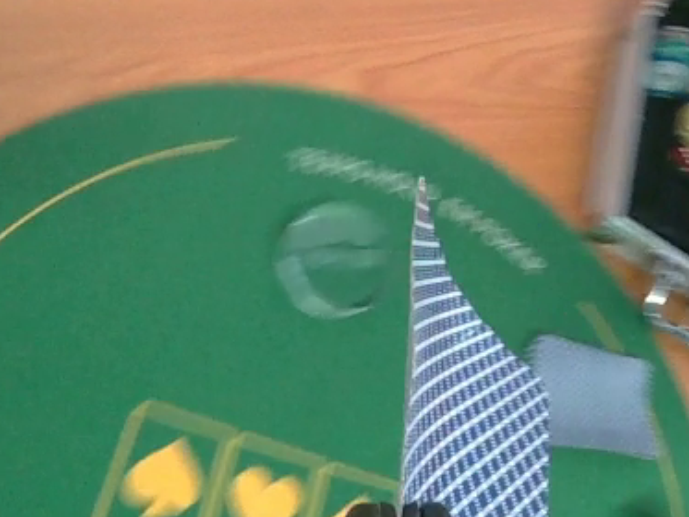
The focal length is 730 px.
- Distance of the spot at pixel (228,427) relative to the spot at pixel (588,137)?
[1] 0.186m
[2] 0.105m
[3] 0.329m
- [3] 0.329m
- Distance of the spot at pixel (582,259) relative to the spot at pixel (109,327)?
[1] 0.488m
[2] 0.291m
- [2] 0.291m
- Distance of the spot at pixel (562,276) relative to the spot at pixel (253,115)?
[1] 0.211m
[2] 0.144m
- [1] 0.211m
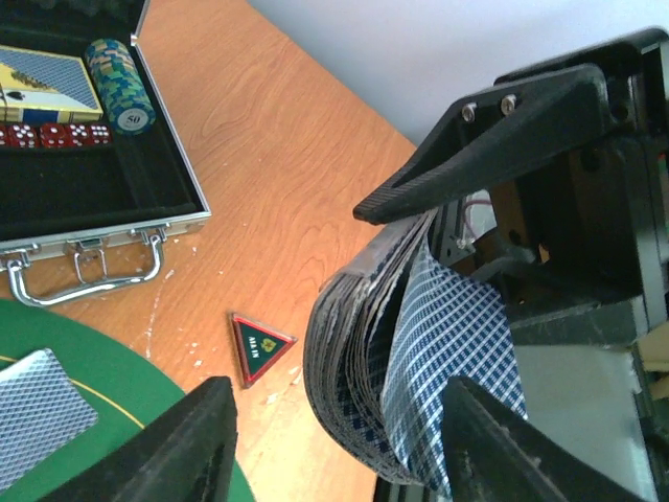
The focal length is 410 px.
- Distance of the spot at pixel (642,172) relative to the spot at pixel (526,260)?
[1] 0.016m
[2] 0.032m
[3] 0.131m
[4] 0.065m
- [4] 0.065m
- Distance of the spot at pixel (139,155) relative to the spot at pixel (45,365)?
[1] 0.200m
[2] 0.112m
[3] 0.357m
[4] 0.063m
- [1] 0.200m
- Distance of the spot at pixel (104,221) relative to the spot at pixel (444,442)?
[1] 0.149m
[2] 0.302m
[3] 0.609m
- [2] 0.302m
